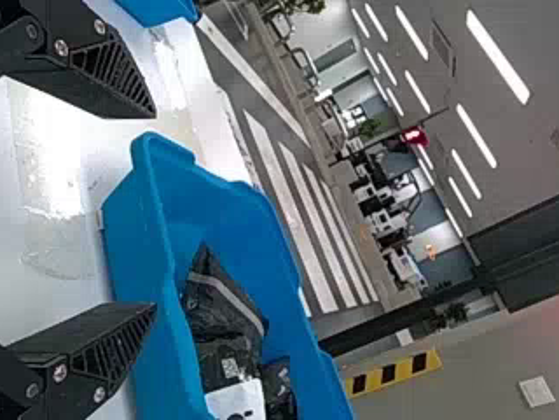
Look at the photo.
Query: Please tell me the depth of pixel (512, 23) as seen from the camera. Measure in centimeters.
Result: 358.6 cm
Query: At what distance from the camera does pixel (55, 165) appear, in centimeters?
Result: 29.8 cm
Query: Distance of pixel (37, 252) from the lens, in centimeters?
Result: 25.0 cm
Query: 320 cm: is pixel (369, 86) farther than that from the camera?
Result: yes
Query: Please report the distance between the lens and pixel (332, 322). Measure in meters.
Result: 3.466 m
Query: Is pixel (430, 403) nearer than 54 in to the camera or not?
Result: no
